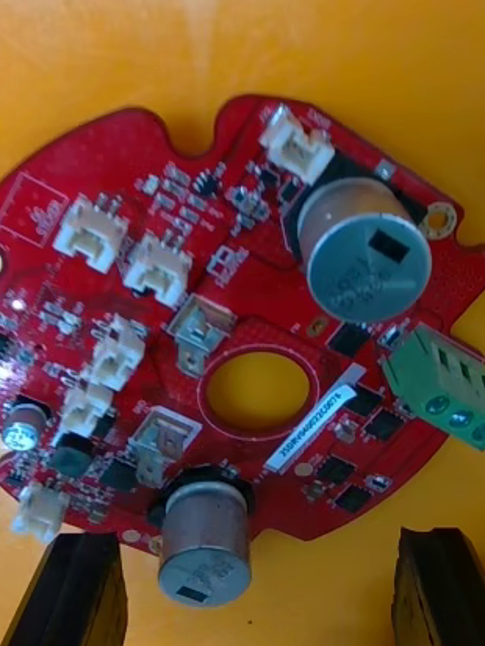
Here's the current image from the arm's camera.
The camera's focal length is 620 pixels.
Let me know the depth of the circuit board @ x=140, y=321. 10.0 cm
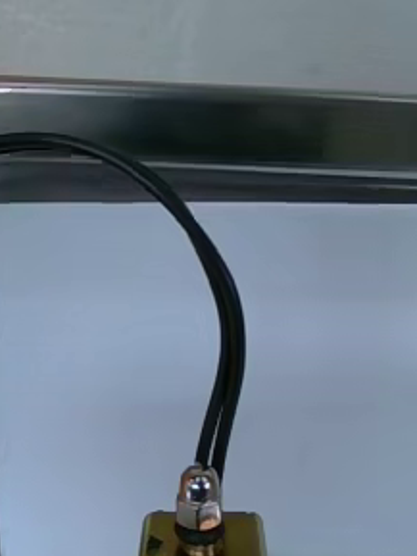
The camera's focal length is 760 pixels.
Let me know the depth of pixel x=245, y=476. 17.7 cm
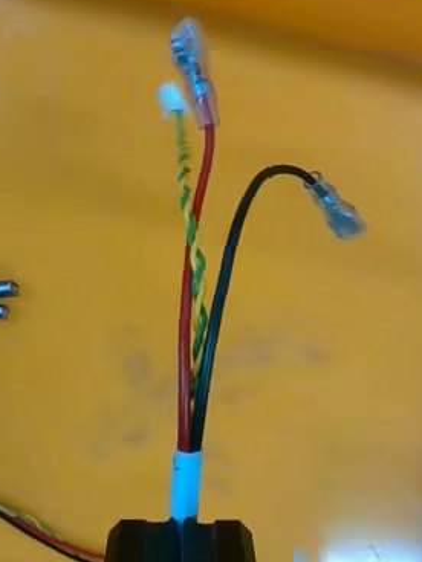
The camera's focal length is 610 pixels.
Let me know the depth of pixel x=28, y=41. 19.9 cm
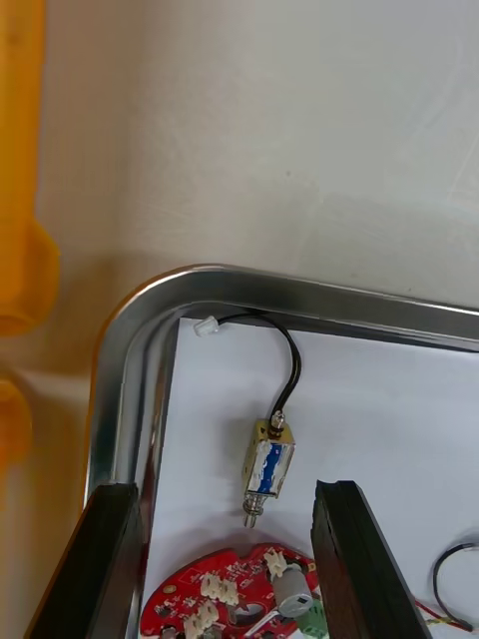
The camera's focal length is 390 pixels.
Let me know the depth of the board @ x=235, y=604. 19.0 cm
